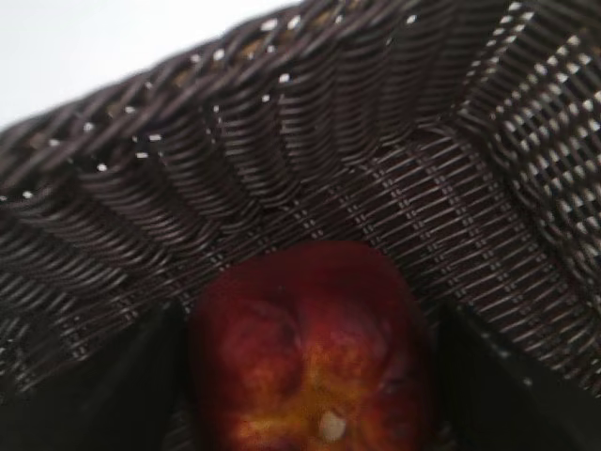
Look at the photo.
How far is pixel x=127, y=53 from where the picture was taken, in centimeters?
Its depth is about 23.1 cm.
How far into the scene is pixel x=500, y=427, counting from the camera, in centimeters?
Pixel x=500, y=427 sits about 8.6 cm away.
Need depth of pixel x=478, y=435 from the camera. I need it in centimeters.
I'd estimate 9.6 cm.
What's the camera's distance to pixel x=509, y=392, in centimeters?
Somewhere near 8.2 cm.
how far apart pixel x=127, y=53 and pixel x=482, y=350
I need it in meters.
~0.213 m
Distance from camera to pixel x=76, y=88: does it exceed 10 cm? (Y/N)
Y
